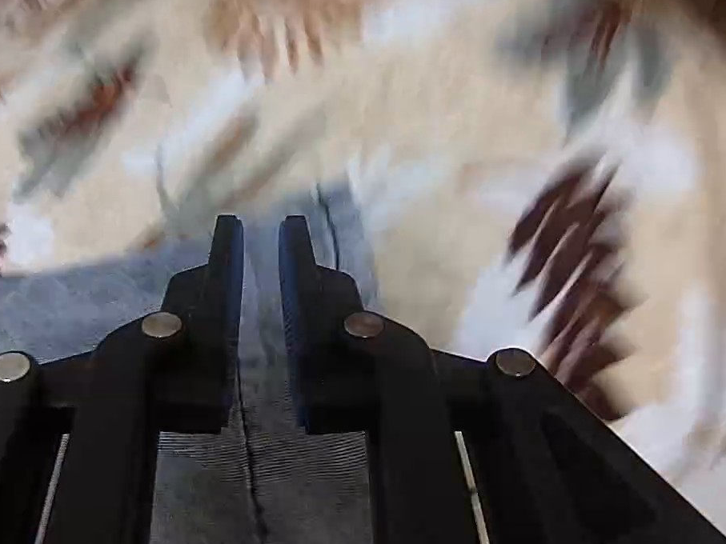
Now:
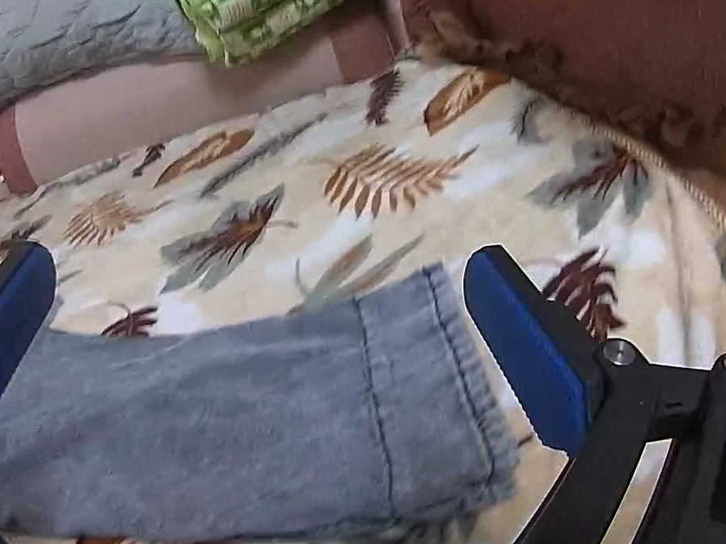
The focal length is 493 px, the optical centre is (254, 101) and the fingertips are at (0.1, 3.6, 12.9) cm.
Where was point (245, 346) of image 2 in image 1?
[80, 310]
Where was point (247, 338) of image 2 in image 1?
[87, 291]
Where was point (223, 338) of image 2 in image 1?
[62, 290]
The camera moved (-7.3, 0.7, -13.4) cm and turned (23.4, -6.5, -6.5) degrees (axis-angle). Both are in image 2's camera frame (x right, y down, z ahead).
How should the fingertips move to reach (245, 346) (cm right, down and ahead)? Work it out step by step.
In image 1: (80, 310)
Lens distortion: noticeable, but triangulation still works here
With the camera's turn undone = (80, 310) rotated by (-23.4, 6.5, 6.5) degrees = (57, 572)
Parallax in y = 572 - 346 = 226 px
Pixels from centre = 572 - 101 = 471 px
Depth = (focal length · move down - pixels from centre · move ahead) / parallax = (493 · 0.7 - 471 · (-13.4)) / 226 = (345.1 - (-6311.4)) / 226 = 6656.5 / 226 = 29.5 cm
Right of the camera ≈ -0.6 cm
Down from the camera ≈ 16.1 cm
From the fingertips = (right, down, depth) - fingertips = (-0.6, 16.1, 29.5) - (0.1, 3.6, 12.9) = (-0.7, 12.5, 16.6) cm
Between the fingers? no
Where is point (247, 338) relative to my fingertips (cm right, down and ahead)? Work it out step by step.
In image 1: (87, 291)
Lens distortion: noticeable, but triangulation still works here
With the camera's turn undone = (87, 291) rotated by (-23.4, 6.5, 6.5) degrees = (72, 543)
Parallax in y = 543 - 338 = 205 px
Pixels from centre = 543 - 101 = 442 px
Depth = (focal length · move down - pixels from centre · move ahead) / parallax = (493 · 0.7 - 442 · (-13.4)) / 205 = (345.1 - (-5922.8)) / 205 = 6267.9 / 205 = 30.6 cm
Right of the camera ≈ -0.5 cm
Down from the camera ≈ 16.1 cm
From the fingertips = (right, down, depth) - fingertips = (-0.5, 16.1, 30.6) - (0.1, 3.6, 12.9) = (-0.6, 12.5, 17.7) cm
Between the fingers? no
